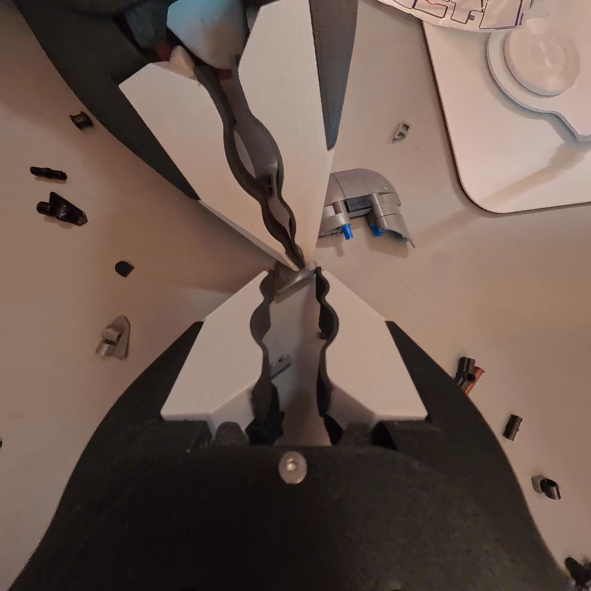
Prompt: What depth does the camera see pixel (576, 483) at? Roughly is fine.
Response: 7 inches

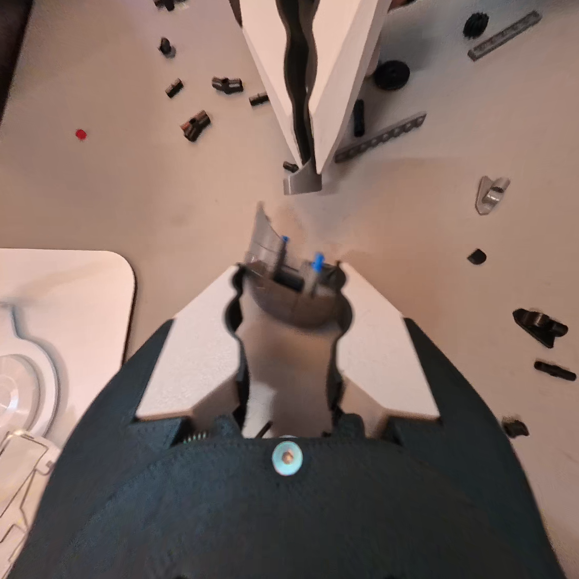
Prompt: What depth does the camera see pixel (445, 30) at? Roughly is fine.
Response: 7 inches

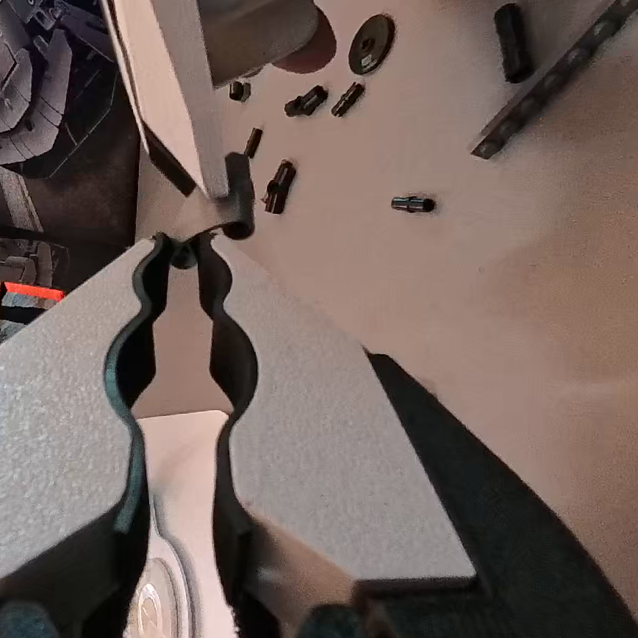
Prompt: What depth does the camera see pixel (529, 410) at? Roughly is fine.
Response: 7 inches

